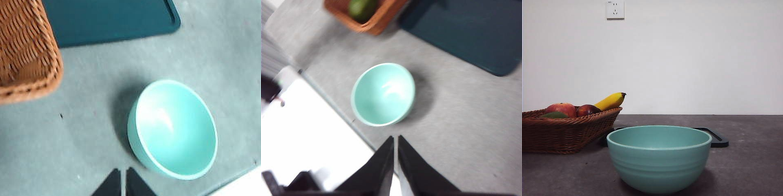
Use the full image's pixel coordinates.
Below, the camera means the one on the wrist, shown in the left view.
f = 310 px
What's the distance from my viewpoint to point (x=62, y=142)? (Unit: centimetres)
34.5 cm

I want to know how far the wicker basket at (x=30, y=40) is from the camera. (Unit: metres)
0.324 m

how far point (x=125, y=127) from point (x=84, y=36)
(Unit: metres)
0.131 m

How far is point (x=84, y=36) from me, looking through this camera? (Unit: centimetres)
41.1 cm

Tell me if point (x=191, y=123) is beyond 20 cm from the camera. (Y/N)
Y

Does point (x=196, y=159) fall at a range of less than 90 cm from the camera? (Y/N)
Y

